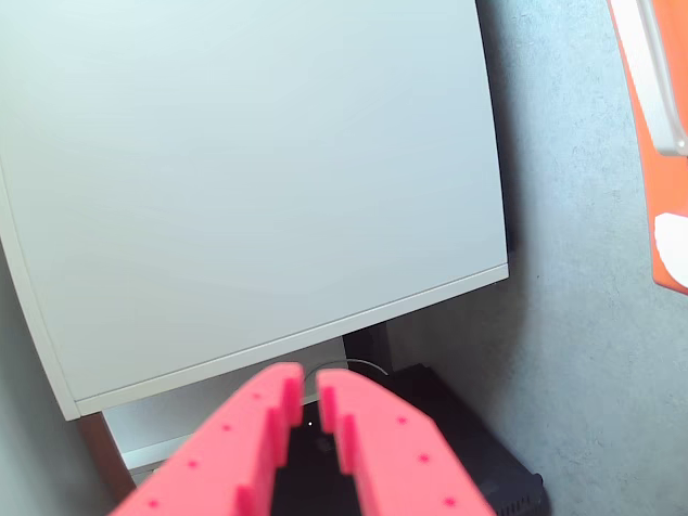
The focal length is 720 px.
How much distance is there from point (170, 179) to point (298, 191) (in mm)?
88

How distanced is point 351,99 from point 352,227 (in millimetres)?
91

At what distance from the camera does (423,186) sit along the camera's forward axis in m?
0.531

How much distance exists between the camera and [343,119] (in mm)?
492

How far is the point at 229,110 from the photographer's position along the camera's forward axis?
0.458m

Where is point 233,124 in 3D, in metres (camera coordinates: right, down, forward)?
(-0.072, -0.087, 0.462)

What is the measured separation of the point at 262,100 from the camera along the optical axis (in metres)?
0.465

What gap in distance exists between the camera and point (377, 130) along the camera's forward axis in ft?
1.655

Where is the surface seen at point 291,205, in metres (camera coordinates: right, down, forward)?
(-0.036, -0.036, 0.490)

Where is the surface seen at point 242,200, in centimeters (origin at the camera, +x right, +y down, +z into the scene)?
(-6.7, -3.9, 47.5)

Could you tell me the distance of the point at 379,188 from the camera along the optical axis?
0.516 meters

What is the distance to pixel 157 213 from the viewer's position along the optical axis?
0.454 meters

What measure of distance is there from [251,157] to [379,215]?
106 mm

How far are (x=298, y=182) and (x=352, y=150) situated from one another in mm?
45

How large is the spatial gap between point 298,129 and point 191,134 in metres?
0.073

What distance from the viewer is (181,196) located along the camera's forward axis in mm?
458

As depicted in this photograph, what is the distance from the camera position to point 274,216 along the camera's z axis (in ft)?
1.597
